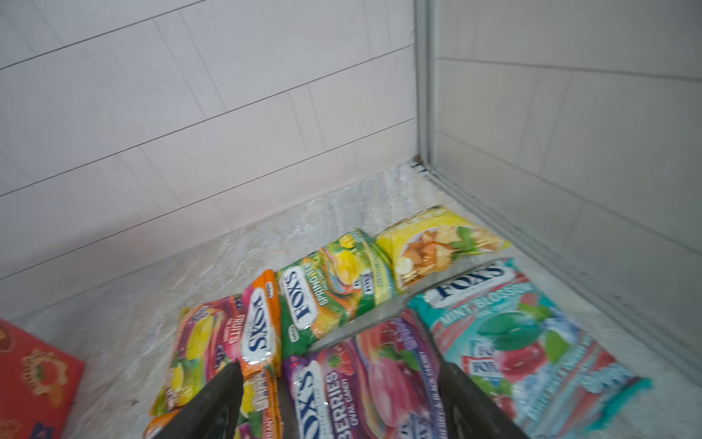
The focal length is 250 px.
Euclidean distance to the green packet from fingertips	223 mm.
